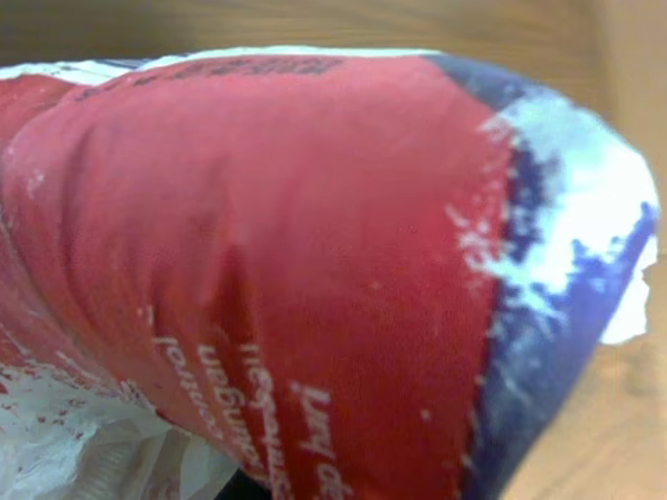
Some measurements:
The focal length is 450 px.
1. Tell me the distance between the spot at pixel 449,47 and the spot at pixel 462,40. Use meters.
roughly 0.021m
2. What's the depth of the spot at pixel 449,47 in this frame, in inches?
roughly 14.6in
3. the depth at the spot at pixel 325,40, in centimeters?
roughly 29.1cm
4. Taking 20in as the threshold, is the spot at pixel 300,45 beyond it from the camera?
nope
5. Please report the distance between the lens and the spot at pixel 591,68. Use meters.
roughly 0.536m
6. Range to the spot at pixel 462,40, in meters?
roughly 0.383m
